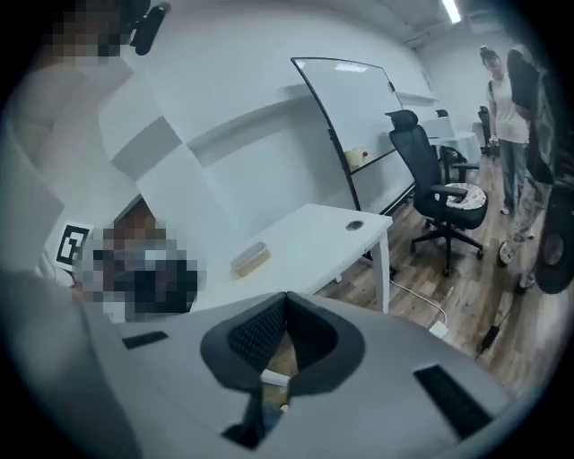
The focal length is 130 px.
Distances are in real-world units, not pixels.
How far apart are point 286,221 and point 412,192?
1.987m

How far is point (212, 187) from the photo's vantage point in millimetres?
853

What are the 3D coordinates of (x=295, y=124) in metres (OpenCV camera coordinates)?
(0.065, -0.817, 0.916)

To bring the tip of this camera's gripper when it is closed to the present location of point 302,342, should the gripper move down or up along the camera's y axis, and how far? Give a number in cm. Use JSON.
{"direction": "down", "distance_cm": 3.2}

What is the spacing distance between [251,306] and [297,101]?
1228mm

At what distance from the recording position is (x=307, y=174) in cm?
104.7

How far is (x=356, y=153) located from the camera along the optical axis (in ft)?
2.302

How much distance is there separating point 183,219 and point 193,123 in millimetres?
592

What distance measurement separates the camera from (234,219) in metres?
0.964

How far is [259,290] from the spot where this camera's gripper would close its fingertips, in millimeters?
333

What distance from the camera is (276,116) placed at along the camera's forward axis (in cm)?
86.0

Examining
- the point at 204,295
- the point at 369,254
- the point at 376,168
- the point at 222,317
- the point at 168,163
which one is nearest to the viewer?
the point at 222,317

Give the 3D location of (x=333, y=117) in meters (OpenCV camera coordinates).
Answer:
(0.288, -0.690, 0.690)

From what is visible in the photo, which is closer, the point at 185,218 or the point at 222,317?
the point at 222,317

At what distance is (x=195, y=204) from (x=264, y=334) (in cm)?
84.7

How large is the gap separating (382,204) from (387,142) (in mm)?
735

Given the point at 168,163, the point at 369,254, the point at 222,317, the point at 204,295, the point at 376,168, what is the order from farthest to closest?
the point at 376,168, the point at 369,254, the point at 168,163, the point at 204,295, the point at 222,317

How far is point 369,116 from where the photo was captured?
2.503 ft

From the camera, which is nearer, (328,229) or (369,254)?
(328,229)

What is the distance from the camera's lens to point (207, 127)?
63.3cm

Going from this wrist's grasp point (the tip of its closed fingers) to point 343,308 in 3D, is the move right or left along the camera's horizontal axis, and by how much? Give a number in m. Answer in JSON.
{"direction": "right", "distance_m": 0.043}

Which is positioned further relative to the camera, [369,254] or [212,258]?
[369,254]

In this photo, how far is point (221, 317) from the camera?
6.4 centimetres

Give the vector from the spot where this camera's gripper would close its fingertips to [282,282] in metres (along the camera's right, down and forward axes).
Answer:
(-0.008, 0.110, 0.277)

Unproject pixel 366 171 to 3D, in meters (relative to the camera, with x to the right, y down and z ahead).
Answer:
(0.807, -0.573, 1.214)

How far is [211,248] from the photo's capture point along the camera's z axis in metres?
0.796

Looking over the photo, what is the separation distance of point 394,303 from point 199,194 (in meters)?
1.460
